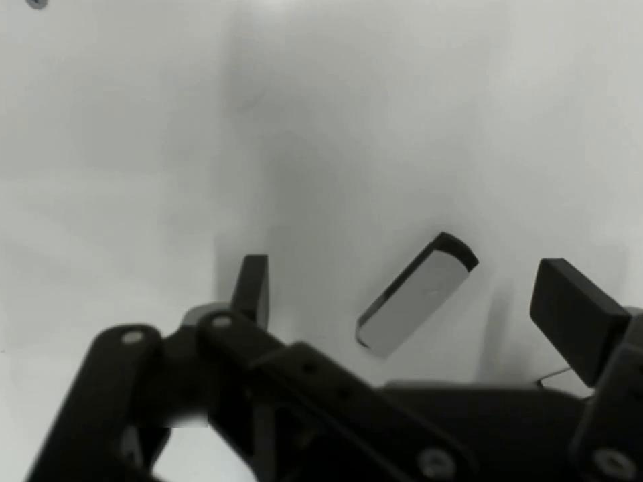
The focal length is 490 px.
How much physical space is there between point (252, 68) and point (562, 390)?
0.181m

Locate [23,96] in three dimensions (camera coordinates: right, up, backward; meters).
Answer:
(-0.107, 0.052, -0.174)

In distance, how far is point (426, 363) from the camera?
21.1 centimetres

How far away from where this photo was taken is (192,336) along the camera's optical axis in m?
0.114

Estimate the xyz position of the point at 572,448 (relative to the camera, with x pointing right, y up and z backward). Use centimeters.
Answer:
(3.7, -3.1, -7.3)

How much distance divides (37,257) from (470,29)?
0.186 meters

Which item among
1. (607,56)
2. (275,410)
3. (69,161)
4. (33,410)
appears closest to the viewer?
(275,410)

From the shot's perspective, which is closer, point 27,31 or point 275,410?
point 275,410

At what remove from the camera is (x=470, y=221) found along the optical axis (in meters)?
0.184

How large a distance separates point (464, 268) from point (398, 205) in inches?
1.36

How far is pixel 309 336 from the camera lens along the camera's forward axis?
208 millimetres

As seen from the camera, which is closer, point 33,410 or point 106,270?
point 106,270

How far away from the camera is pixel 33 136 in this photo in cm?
18.0

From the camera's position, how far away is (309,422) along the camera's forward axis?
82mm

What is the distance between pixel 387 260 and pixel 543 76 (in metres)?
0.083

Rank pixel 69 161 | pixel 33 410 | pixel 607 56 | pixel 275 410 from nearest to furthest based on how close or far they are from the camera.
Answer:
pixel 275 410
pixel 607 56
pixel 69 161
pixel 33 410

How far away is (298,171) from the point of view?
0.180 meters

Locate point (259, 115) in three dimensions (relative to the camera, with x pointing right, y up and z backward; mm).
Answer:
(-22, 44, -173)

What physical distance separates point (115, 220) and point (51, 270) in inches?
1.53

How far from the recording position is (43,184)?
0.614 feet

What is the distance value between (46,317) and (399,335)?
152 millimetres

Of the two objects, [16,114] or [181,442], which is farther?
[181,442]

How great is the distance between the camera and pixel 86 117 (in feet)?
0.578
